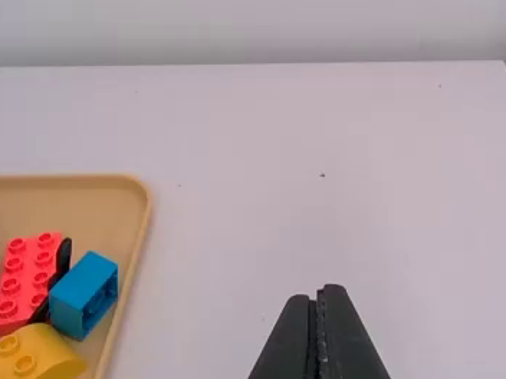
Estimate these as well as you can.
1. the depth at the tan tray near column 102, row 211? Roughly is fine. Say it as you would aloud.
thirty-seven centimetres
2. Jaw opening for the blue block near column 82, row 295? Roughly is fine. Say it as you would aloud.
four centimetres
